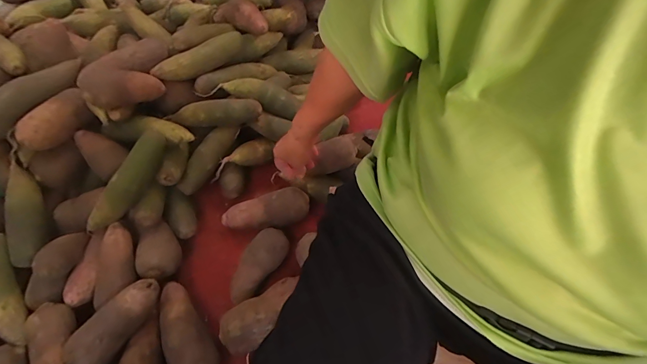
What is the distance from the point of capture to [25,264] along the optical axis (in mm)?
612

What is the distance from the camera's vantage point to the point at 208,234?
712mm

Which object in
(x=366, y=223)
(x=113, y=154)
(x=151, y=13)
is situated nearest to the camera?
(x=366, y=223)

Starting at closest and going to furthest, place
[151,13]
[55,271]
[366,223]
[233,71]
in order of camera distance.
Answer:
[366,223]
[55,271]
[233,71]
[151,13]

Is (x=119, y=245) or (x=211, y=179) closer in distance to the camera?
(x=119, y=245)

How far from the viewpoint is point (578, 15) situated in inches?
5.74

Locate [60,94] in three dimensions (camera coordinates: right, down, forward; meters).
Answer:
(-0.514, -0.172, 0.643)

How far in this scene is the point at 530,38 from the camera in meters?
0.164

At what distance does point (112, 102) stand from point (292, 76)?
1.386 feet

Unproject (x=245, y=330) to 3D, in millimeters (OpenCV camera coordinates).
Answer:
(-132, 247, 562)

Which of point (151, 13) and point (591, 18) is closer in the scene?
point (591, 18)

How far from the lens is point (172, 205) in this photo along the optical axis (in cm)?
66.8

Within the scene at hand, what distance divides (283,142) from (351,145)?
19.7 cm

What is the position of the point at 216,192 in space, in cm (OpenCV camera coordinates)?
(-23.8, 2.4, 74.3)

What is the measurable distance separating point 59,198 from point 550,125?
81.6 centimetres

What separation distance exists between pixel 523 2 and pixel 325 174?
22.67 inches

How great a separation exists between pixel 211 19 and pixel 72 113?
0.419 m

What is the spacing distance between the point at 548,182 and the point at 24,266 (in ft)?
2.663

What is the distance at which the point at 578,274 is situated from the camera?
0.695 ft

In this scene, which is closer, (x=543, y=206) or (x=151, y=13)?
(x=543, y=206)

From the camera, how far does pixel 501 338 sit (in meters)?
0.280

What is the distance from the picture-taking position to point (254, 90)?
2.305ft

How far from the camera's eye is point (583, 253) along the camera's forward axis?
0.202m
